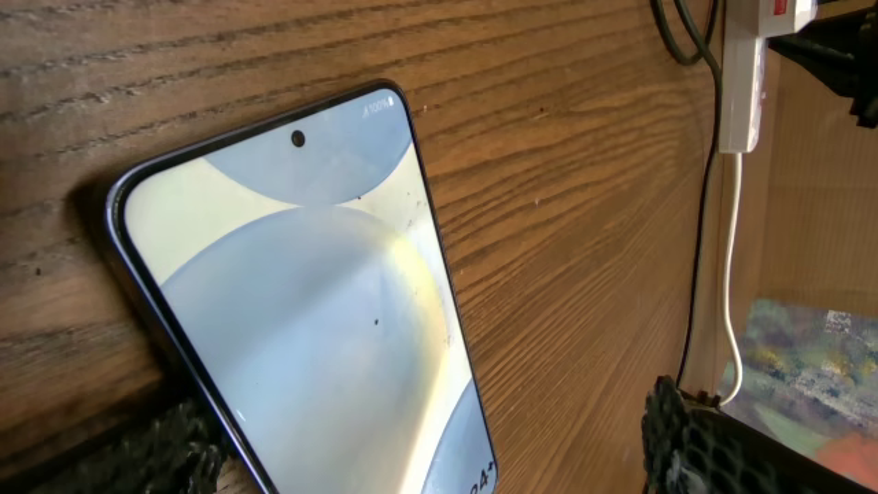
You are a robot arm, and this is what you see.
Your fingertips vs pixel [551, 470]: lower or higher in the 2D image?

In the 2D image, the fingertips appear higher than pixel [551, 470].

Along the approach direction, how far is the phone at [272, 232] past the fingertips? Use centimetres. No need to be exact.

Roughly 2 cm.

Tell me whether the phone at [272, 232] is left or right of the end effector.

It's left for the phone at [272, 232].

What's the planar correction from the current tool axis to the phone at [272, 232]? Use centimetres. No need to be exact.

Move the gripper 4 cm to the left and 3 cm up.

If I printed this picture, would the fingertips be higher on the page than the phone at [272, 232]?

No.

